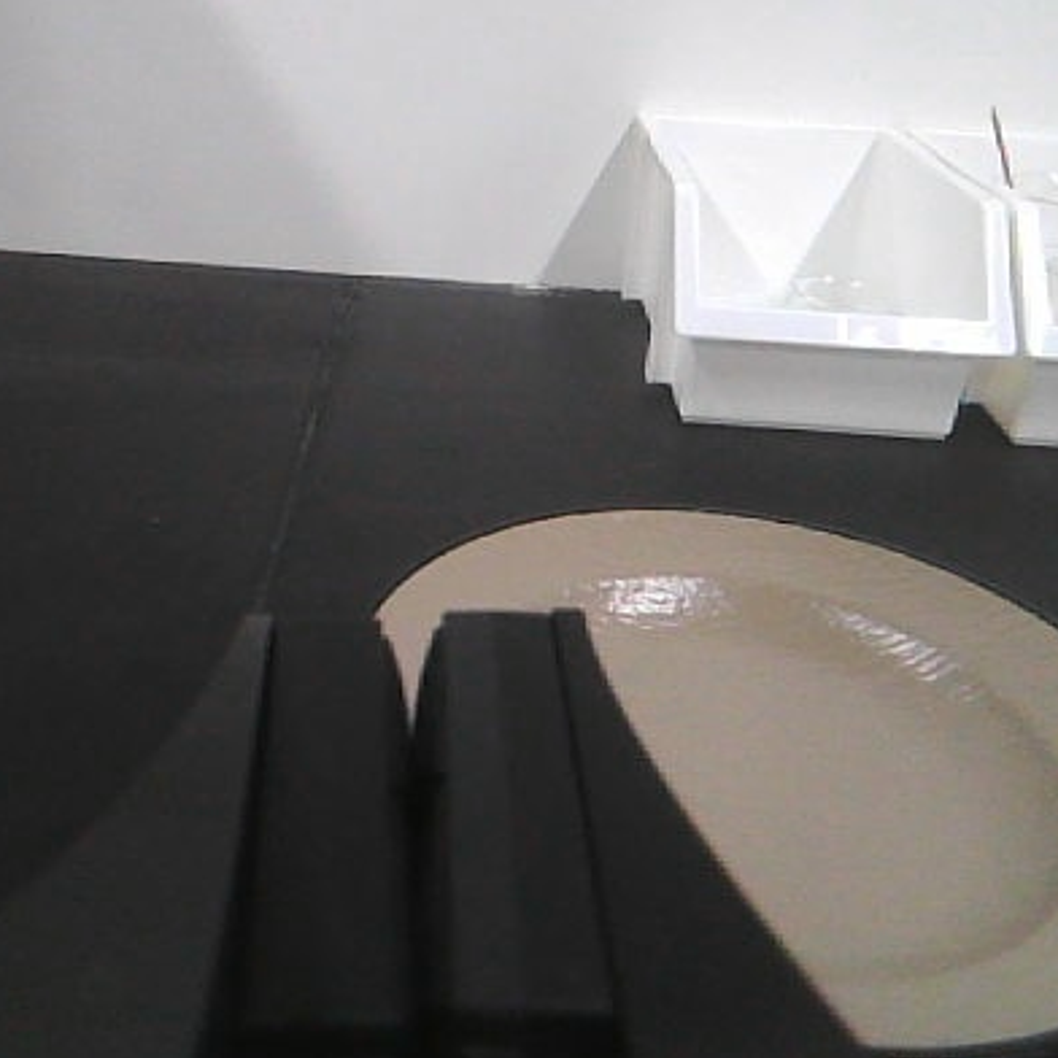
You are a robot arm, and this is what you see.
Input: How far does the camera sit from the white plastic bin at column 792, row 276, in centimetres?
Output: 83.0
